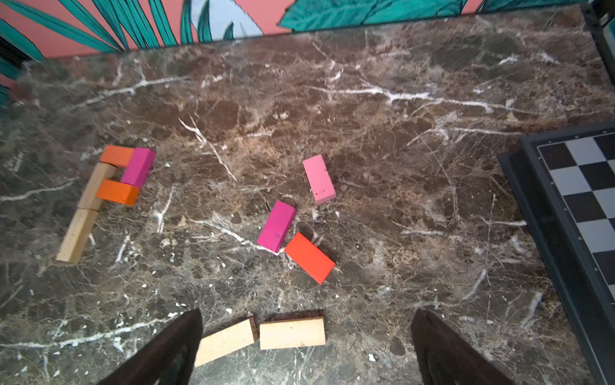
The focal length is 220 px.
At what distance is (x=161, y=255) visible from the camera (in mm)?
308

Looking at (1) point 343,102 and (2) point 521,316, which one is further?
(1) point 343,102

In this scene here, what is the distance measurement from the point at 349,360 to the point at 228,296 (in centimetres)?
16.3

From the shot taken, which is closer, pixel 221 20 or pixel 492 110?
pixel 492 110

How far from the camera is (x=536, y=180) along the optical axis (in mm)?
238

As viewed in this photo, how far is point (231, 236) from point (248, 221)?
0.103 feet

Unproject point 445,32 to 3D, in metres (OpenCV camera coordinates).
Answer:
(0.229, -0.247, 0.367)

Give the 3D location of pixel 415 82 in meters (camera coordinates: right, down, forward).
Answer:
(0.169, -0.160, 0.344)

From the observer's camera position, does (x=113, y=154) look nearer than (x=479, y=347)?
No

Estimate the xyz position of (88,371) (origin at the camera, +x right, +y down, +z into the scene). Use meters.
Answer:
(-0.285, 0.217, 0.270)

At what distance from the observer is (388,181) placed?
0.980ft

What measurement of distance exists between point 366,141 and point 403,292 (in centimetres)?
19.5

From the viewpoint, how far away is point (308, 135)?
13.37 inches

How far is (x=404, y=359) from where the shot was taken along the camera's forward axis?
232 millimetres

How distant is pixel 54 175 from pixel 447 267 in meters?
0.649

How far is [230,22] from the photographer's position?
1.452ft

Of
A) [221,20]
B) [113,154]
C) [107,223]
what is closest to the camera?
[107,223]

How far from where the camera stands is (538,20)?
35.0cm

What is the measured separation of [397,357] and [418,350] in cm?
18.7

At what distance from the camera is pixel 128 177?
0.343m

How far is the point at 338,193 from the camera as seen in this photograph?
30.3 cm

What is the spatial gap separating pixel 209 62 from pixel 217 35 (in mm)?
87

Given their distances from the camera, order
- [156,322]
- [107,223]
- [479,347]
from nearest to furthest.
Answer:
[479,347], [156,322], [107,223]
